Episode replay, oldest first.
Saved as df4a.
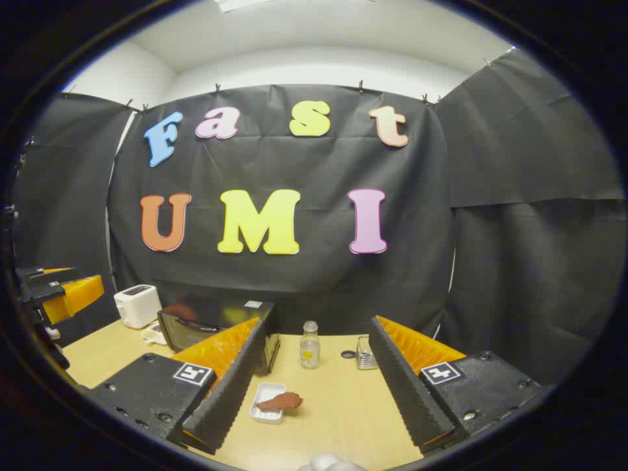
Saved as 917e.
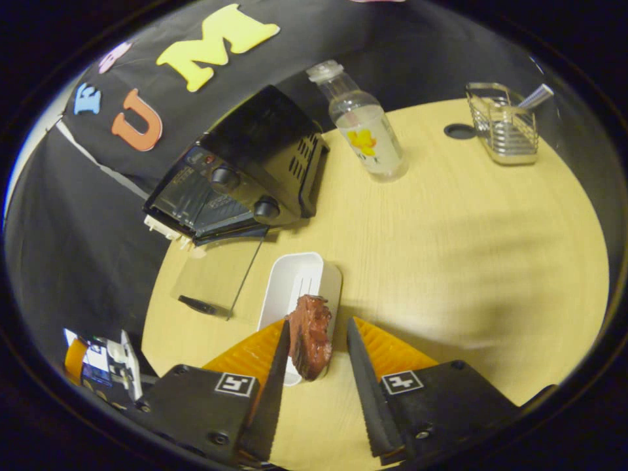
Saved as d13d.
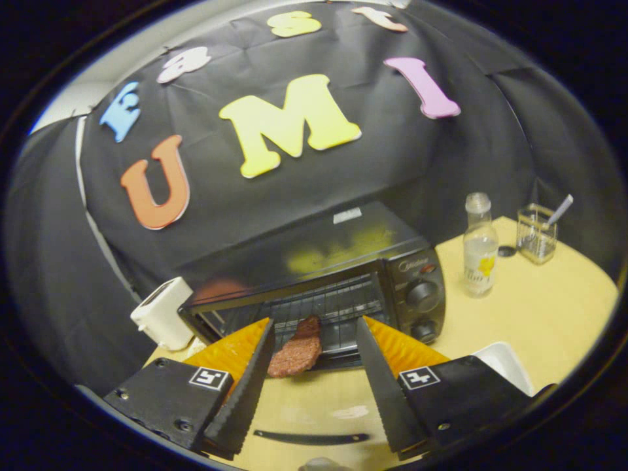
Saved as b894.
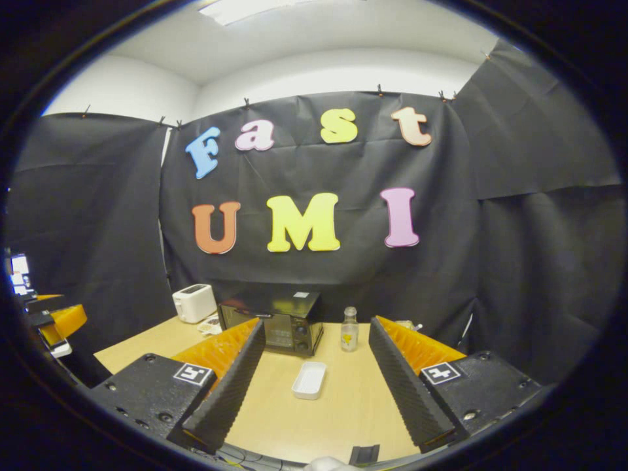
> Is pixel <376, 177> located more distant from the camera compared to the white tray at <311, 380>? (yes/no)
yes
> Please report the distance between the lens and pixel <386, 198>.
893 millimeters
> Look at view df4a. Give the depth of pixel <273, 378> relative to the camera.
464 millimeters
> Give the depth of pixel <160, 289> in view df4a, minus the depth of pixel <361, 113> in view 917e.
654 millimeters
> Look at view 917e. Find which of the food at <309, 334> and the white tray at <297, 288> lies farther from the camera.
the white tray
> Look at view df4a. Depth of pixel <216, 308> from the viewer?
585 millimeters
